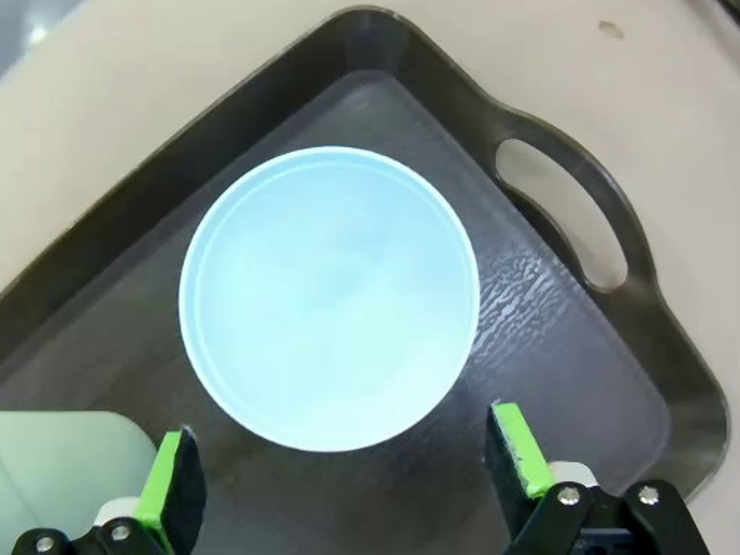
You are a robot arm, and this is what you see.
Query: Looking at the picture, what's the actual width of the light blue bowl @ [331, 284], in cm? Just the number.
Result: 11.0
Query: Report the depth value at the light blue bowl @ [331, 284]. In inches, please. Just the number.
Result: 7.6
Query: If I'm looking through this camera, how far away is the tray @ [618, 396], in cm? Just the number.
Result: 21.1
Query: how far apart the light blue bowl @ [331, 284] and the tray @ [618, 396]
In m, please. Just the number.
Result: 0.146
